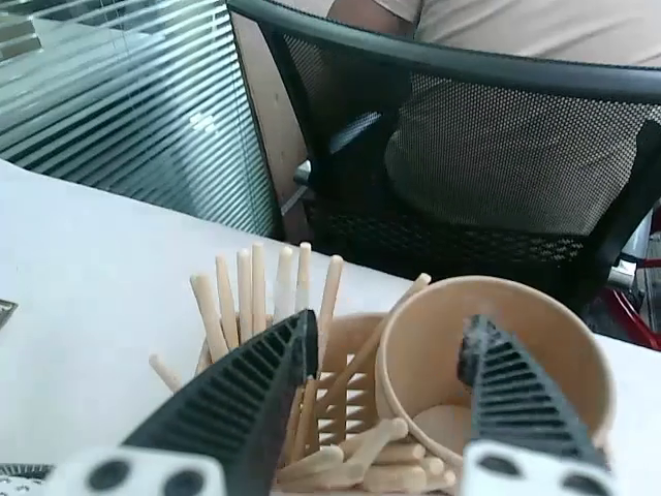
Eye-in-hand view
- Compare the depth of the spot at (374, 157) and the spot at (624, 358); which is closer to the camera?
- the spot at (624, 358)
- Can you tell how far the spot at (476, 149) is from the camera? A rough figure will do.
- 50 cm
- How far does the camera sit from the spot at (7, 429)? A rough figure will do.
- 33 cm
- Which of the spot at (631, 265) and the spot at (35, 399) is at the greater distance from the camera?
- the spot at (631, 265)
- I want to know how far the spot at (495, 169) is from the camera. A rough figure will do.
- 52 cm
